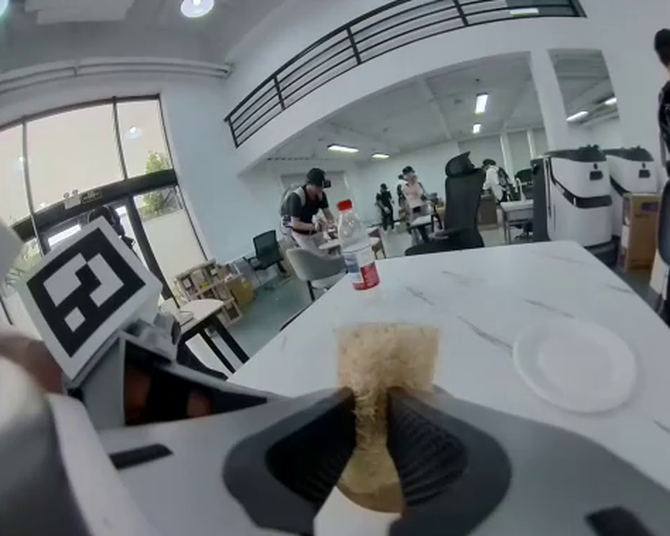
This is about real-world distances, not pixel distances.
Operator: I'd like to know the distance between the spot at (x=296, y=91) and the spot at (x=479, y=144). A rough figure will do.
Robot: Approximately 477cm.
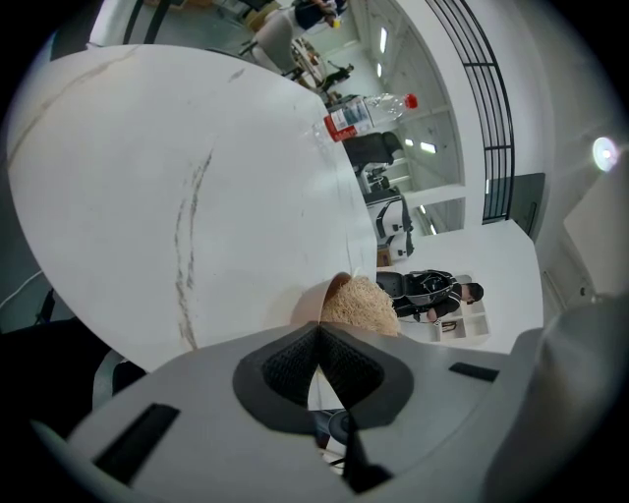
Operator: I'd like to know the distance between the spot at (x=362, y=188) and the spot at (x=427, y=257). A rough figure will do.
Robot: Approximately 180cm.
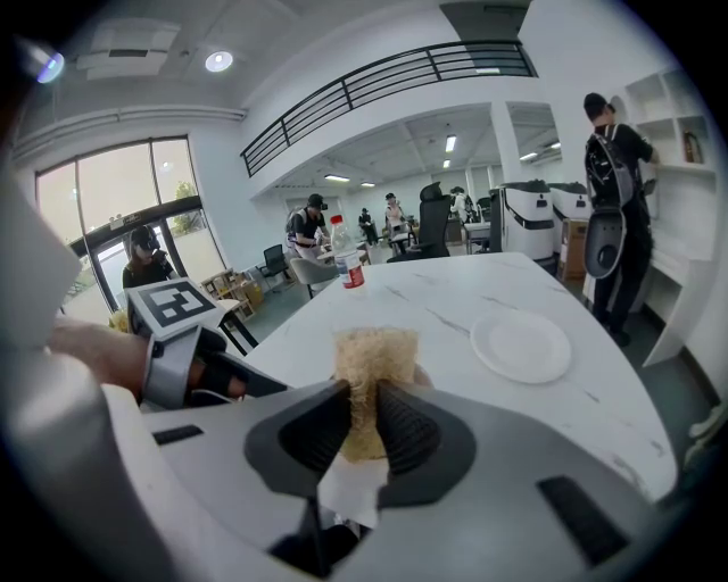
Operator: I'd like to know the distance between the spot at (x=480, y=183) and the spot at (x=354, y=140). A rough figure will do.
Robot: Approximately 485cm.
